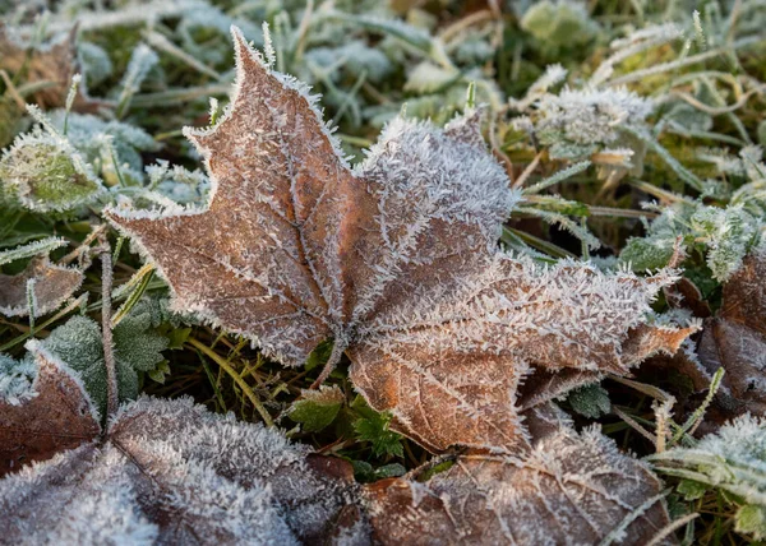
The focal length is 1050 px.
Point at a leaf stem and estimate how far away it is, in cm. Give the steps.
Location: (107, 329)
Edges: (104, 236), (107, 421)
Apparent size = √((107 − 104)² + (421 − 236)²) = 185 px
True size ≈ 3.6 cm
Distance = focal length × true size / apparent size = 1050 × 3.6 / 185 = 20.4 cm
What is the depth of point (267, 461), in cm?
19.0
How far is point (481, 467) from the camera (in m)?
0.186
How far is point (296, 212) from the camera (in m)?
0.194
